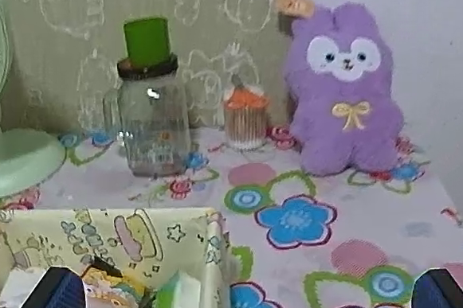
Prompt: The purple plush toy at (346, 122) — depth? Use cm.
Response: 56.1 centimeters

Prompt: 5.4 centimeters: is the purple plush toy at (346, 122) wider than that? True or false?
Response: true

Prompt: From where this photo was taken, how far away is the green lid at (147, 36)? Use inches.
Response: 20.9 inches

